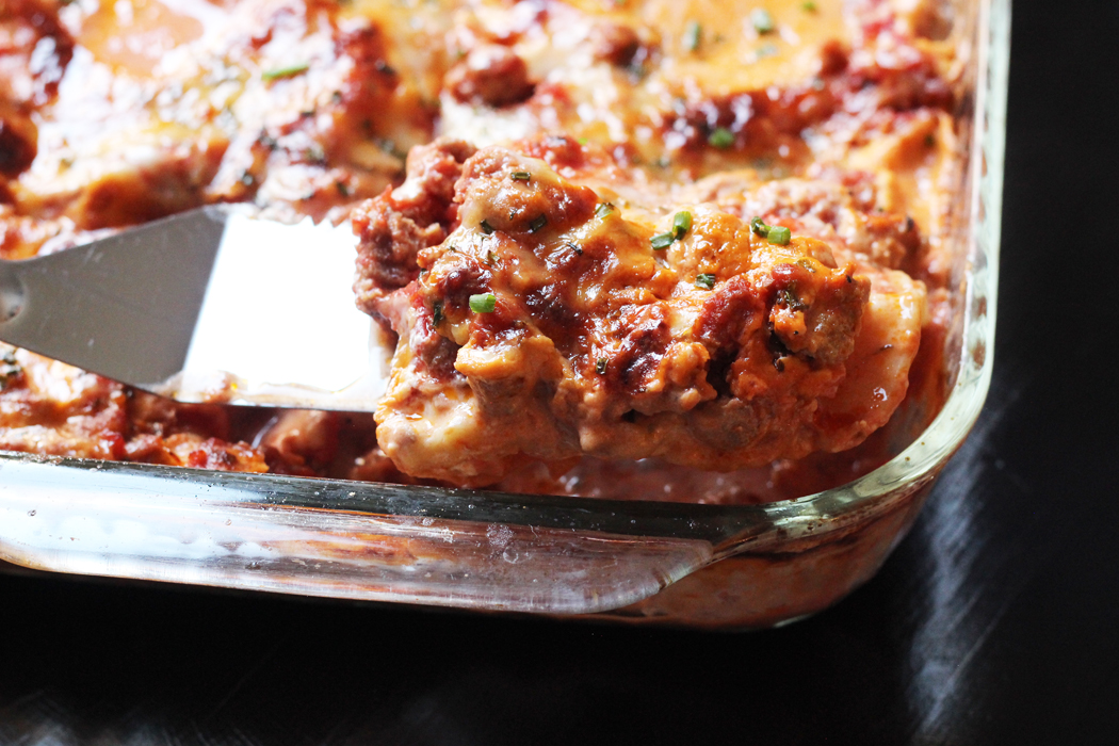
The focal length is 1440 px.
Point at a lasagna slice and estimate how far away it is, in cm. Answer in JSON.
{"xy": [628, 314], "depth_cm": 25.4}
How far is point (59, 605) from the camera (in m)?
0.317
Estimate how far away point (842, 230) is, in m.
0.301
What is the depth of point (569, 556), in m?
0.256
